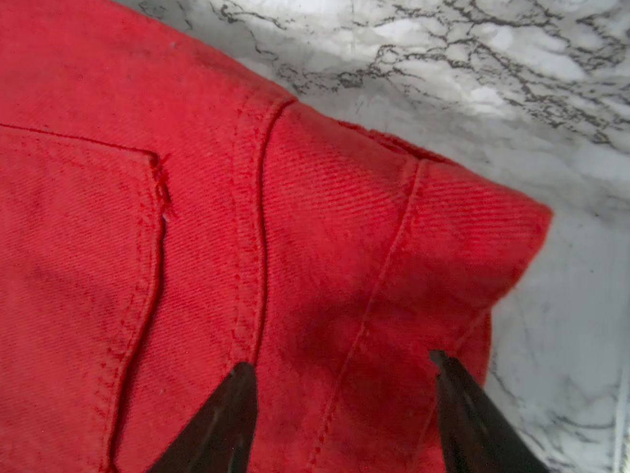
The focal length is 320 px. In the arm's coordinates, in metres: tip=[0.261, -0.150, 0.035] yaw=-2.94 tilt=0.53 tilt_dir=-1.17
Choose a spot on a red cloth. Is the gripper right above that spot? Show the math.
Red cloth: at (333, 254)
Going straight down, the gripper lands at: (347, 382)
Gap right in the image: about -0.004 m
Gap up in the image: about 0.036 m
Image right, in the arm's axes = (cos(yaw), sin(yaw)) = (cos(-2.94), sin(-2.94)) = (-0.980, -0.200)
Image up, in the arm's axes = (-sin(yaw), cos(yaw)) = (0.200, -0.980)
Move = gap right * image right + gap up * image up = -0.004 * (-0.980, -0.200) + 0.036 * (0.200, -0.980) = (0.011, -0.034) m
New position = tip + move = (0.261, -0.150) + (0.011, -0.034) = (0.272, -0.184) m
Distance to move = sqrt(0.011^2 + (-0.034)^2) = 0.036 m
Lined up (within 0.02 m)? 0.036 >= 0.02, so no
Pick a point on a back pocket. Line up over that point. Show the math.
Back pocket: at (32, 240)
Going straight down, the gripper lands at: (347, 382)
Gap right in the image: about -0.123 m
Gap up in the image: about 0.037 m
Image right, in the arm's axes = (cos(yaw), sin(yaw)) = (cos(-2.94), sin(-2.94)) = (-0.980, -0.200)
Image up, in the arm's axes = (-sin(yaw), cos(yaw)) = (0.200, -0.980)
Move = gap right * image right + gap up * image up = -0.123 * (-0.980, -0.200) + 0.037 * (0.200, -0.980) = (0.128, -0.012) m
New position = tip + move = (0.261, -0.150) + (0.128, -0.012) = (0.389, -0.162) m
Distance to move = sqrt(0.128^2 + (-0.012)^2) = 0.129 m
Lined up before the move (within 0.02 m)? 0.129 >= 0.02, so no
